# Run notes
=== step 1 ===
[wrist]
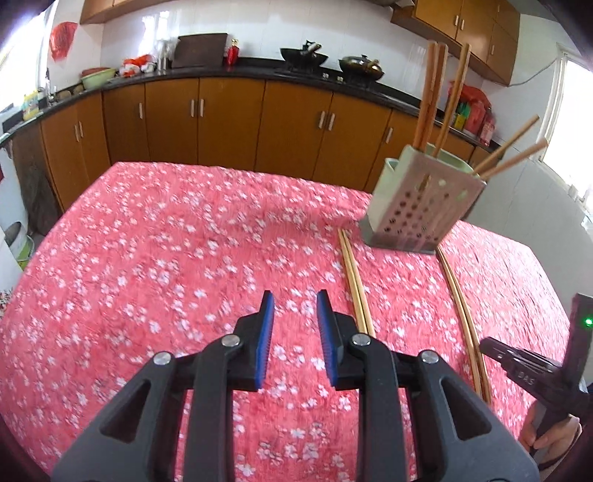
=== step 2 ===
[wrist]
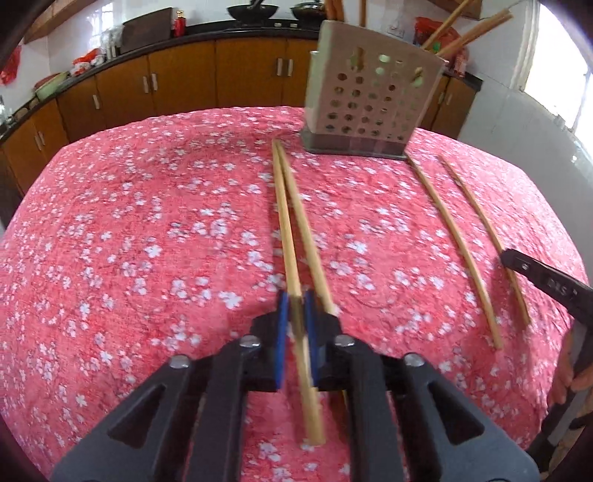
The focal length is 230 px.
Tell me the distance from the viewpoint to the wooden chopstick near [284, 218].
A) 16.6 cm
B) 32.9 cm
A
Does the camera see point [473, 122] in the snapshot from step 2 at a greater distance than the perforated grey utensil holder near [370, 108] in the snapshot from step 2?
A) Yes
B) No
A
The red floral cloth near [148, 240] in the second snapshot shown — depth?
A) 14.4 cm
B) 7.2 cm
A
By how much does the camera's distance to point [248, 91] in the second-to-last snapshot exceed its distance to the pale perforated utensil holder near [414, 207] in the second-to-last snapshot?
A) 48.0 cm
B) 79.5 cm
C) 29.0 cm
B
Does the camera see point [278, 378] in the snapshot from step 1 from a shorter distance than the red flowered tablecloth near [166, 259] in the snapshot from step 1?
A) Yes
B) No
A
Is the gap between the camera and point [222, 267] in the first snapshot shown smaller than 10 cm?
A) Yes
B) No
B
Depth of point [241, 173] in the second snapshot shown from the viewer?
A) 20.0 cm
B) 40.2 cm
A
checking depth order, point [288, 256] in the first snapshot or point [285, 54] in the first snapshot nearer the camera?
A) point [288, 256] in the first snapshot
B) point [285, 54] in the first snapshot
A
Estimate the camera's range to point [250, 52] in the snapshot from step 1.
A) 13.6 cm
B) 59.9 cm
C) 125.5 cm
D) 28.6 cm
C
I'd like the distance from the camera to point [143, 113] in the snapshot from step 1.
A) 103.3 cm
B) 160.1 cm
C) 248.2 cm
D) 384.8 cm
A
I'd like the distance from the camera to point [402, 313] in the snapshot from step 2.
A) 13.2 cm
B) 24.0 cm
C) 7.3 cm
A
